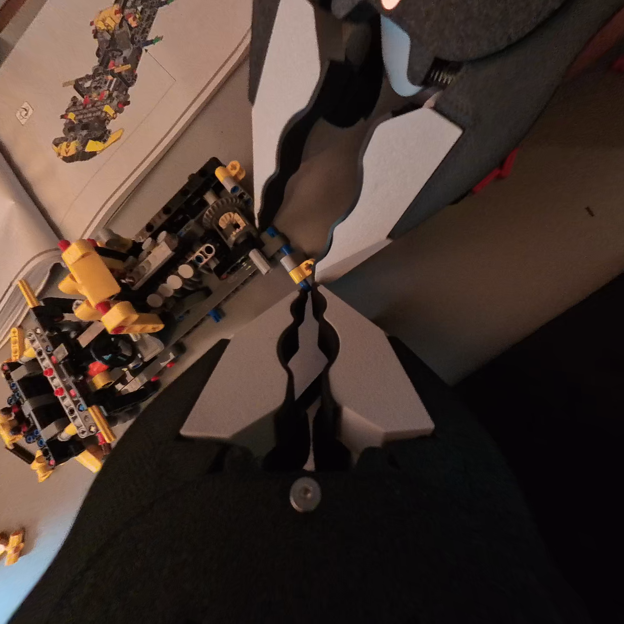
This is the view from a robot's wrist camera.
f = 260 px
**How far apart, point to point, are the spot at 45,240 and the spot at 566,366? Report lengths in millimeters. Tell me briefly.**
Just about 338 mm.

**Is it the case that the spot at 158,323 lies farther from the camera than the spot at 395,179? (yes/no)**
yes

**Which sits further from the lens, the spot at 566,366 or the spot at 45,240? Answer in a sentence.**
The more distant is the spot at 45,240.

